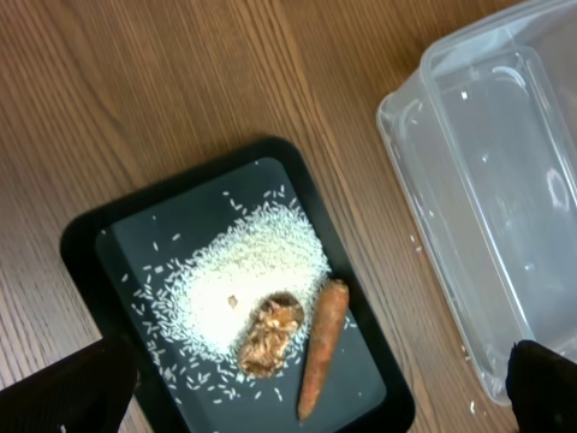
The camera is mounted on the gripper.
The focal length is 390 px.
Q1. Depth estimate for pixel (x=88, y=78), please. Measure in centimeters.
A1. 32.6 cm

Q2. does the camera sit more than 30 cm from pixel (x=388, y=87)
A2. Yes

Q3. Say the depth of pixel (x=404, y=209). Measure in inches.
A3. 14.2 in

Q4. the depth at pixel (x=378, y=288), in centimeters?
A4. 35.6 cm

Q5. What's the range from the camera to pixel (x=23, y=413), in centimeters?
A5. 6.5 cm

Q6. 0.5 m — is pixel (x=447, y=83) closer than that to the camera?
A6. Yes

